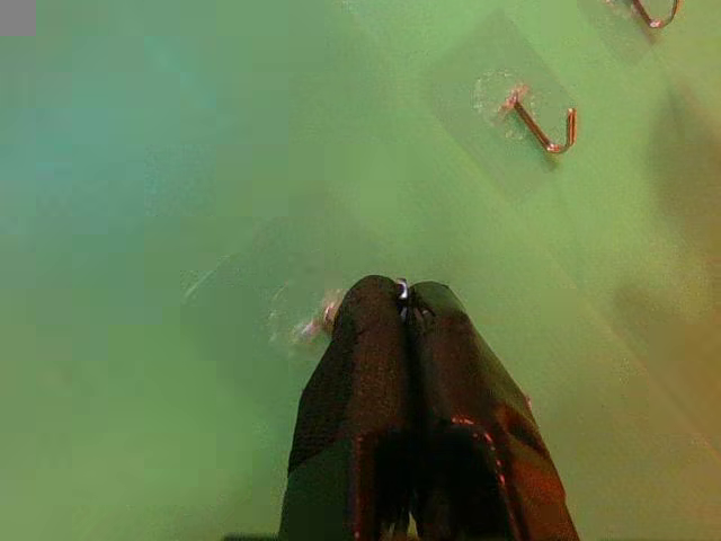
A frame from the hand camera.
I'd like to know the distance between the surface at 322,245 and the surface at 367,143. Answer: Approx. 4.0 centimetres.
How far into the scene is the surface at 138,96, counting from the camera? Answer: Approx. 13.3 centimetres.
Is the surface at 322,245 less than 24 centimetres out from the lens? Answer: Yes.
